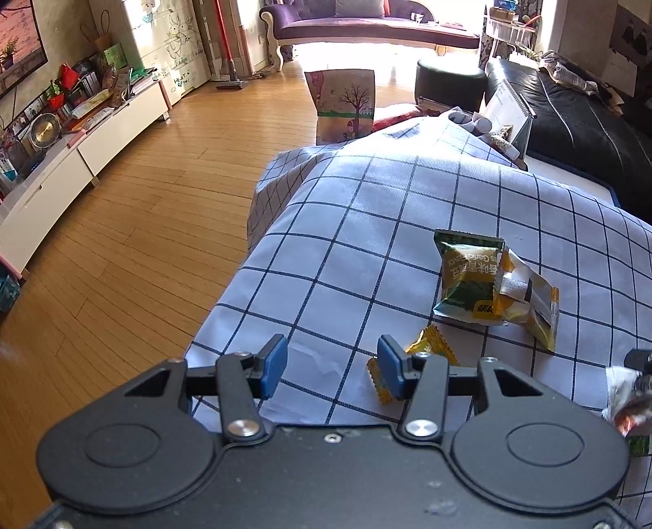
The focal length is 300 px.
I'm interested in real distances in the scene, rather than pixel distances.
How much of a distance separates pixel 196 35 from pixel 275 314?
8.575 ft

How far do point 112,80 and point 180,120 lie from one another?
60.0 centimetres

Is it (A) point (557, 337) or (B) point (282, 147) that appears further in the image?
(B) point (282, 147)

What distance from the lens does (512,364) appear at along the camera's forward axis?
0.562 feet

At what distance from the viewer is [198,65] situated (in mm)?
1889

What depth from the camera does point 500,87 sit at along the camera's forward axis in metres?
0.653

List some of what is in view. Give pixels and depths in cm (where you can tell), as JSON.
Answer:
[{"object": "paper bag", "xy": [344, 106], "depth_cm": 62.2}, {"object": "green packet", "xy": [468, 277], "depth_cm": 17.9}, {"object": "cloth", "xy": [366, 227], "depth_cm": 23.3}, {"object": "small gold candy", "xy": [431, 346]}, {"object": "yellow packet", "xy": [529, 301], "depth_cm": 16.7}]

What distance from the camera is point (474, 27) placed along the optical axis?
1.627 meters

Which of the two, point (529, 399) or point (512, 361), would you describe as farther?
point (512, 361)

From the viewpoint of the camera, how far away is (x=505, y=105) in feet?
2.024

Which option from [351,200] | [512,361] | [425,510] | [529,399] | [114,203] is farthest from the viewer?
[114,203]

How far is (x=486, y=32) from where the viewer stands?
4.875 feet

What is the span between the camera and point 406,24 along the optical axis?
1.596 m

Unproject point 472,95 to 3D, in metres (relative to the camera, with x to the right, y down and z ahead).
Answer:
(0.694, -0.866, 1.245)

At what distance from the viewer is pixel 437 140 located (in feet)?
1.341

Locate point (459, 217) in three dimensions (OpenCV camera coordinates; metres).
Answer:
(0.101, -0.040, 0.232)

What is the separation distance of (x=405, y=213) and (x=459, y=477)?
0.213 metres

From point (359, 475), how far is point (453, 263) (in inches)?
6.58
